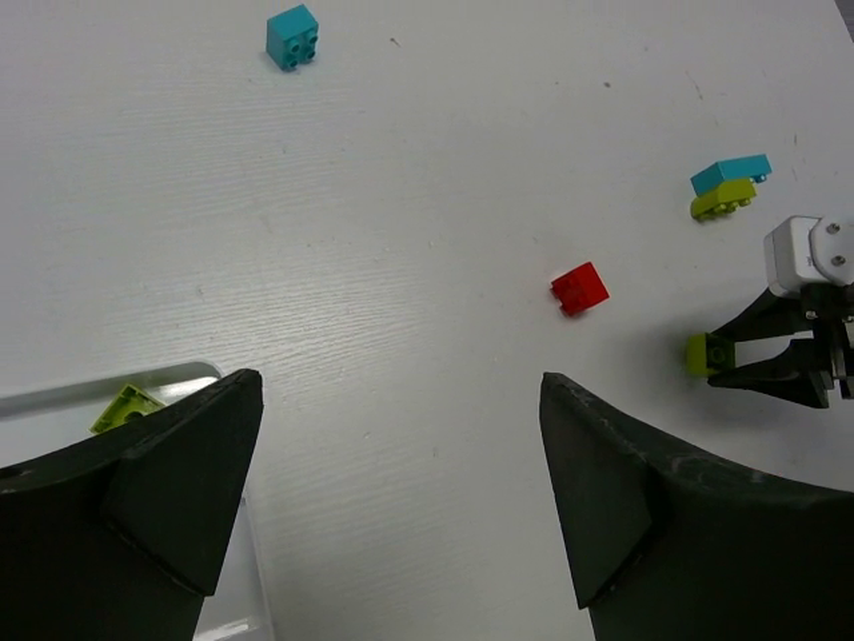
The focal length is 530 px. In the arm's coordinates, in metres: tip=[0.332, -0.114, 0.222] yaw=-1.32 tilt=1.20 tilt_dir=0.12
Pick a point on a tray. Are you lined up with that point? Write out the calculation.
Tray: at (43, 421)
Going straight down, the gripper lands at: (310, 440)
Error right in the picture ≈ -0.153 m
Error up in the picture ≈ 0.006 m
Picture right, in the arm's axes = (cos(yaw), sin(yaw)) = (cos(-1.32), sin(-1.32)) = (0.248, -0.969)
Picture up, in the arm's axes = (-sin(yaw), cos(yaw)) = (0.969, 0.248)
Move = error right × picture right + error up × picture up = -0.153 × (0.248, -0.969) + 0.006 × (0.969, 0.248) = (-0.032, 0.150) m
New position = tip + move = (0.332, -0.114) + (-0.032, 0.150) = (0.300, 0.036) m
Distance to move = √((-0.032)² + 0.150²) = 0.153 m
Lined up (within 0.02 m)? 0.153 ≥ 0.02, so no
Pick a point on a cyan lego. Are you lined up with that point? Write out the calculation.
Cyan lego: at (291, 30)
Going straight down, the gripper lands at: (310, 440)
Error right in the picture ≈ -0.036 m
Error up in the picture ≈ 0.282 m
Picture right, in the arm's axes = (cos(yaw), sin(yaw)) = (cos(-1.32), sin(-1.32)) = (0.248, -0.969)
Picture up, in the arm's axes = (-sin(yaw), cos(yaw)) = (0.969, 0.248)
Move = error right × picture right + error up × picture up = -0.036 × (0.248, -0.969) + 0.282 × (0.969, 0.248) = (0.264, 0.105) m
New position = tip + move = (0.332, -0.114) + (0.264, 0.105) = (0.596, -0.009) m
Distance to move = √(0.264² + 0.105²) = 0.284 m
Lined up (within 0.02 m)? 0.284 ≥ 0.02, so no
